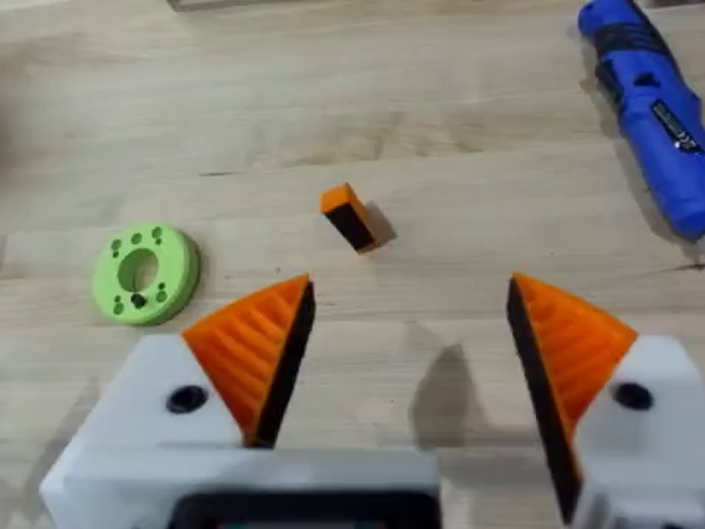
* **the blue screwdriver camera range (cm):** 37
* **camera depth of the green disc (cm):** 46
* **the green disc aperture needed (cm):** 9
